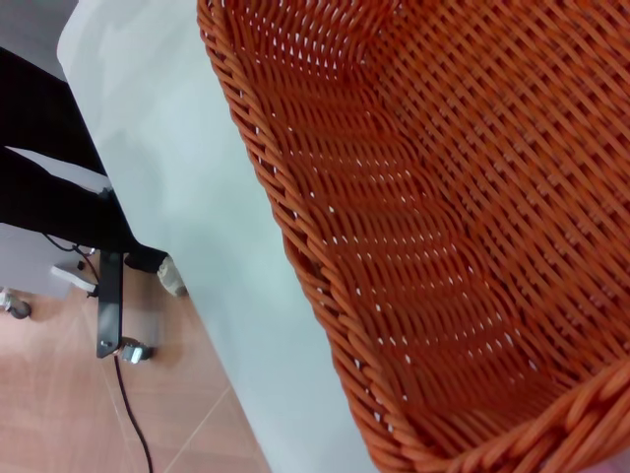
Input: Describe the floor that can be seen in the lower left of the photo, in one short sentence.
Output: The floor is a smooth, pinkish-tan surface with thin lines like tile joints.
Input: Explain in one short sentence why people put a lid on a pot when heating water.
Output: A lid keeps heat and steam in, so the water boils faster.
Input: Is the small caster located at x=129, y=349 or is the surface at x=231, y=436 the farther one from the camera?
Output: The small caster located at x=129, y=349.
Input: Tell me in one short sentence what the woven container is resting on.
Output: The woven container is resting on a pale, smooth tabletop.
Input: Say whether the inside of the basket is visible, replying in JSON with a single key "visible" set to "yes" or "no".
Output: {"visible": "yes"}
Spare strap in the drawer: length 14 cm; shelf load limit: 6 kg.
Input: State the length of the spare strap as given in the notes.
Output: 14 cm
